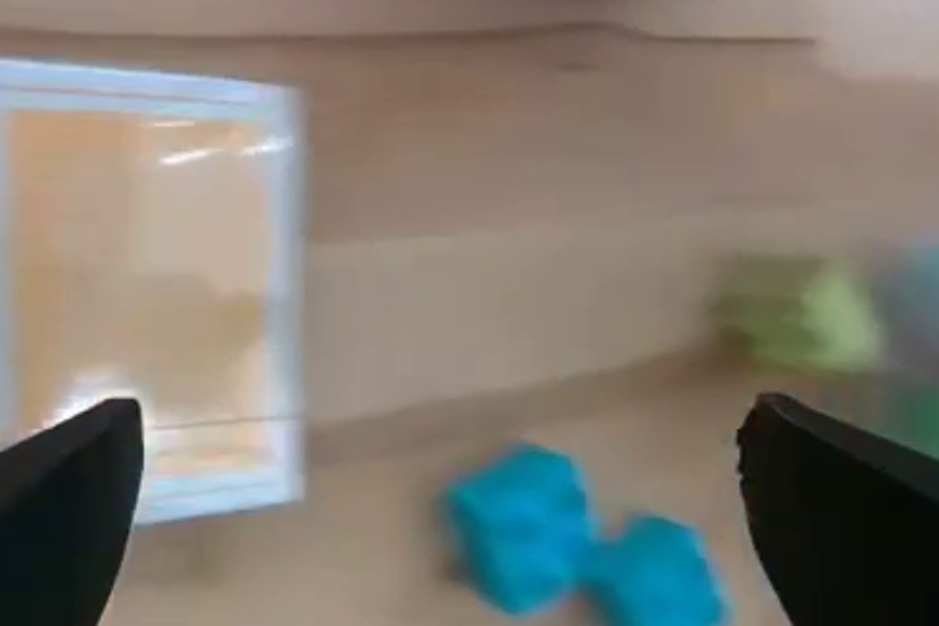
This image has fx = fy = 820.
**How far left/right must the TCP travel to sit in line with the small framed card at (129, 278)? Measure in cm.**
Roughly 5.7 cm to the left for the small framed card at (129, 278).

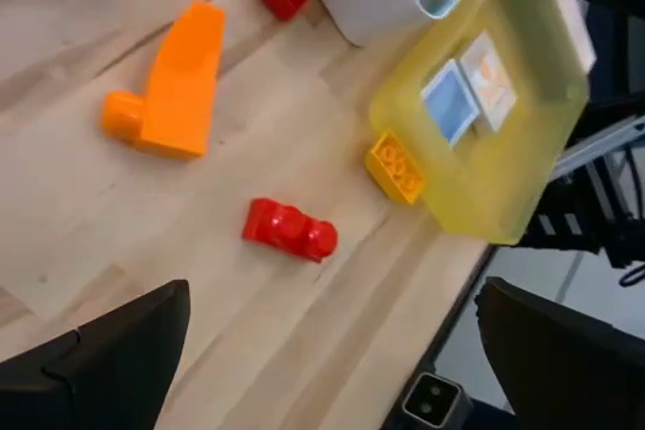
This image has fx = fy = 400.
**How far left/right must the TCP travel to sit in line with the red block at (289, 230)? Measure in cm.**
Roughly 1.5 cm to the left for the red block at (289, 230).

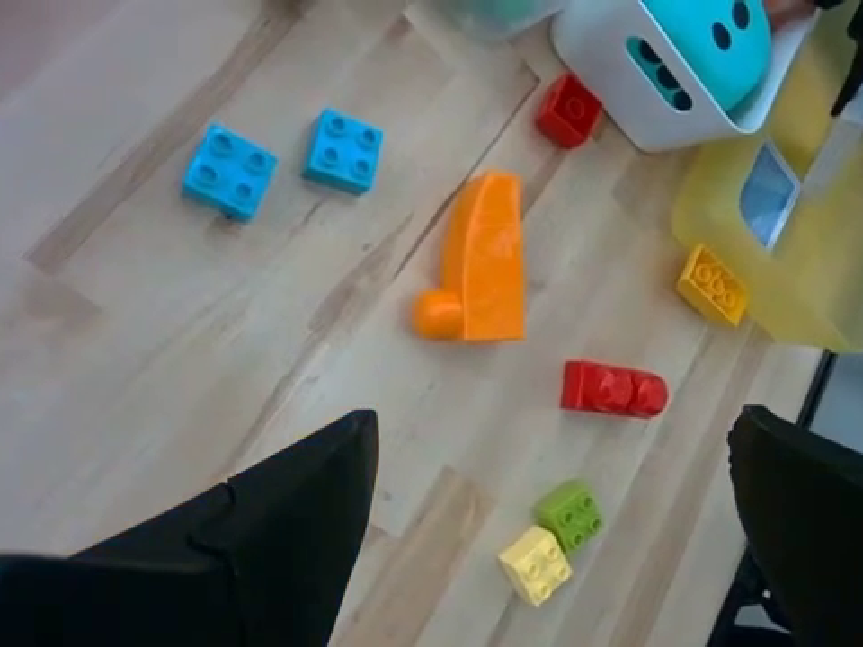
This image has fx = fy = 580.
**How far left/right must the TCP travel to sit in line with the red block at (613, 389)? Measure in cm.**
Roughly 5.9 cm to the right for the red block at (613, 389).

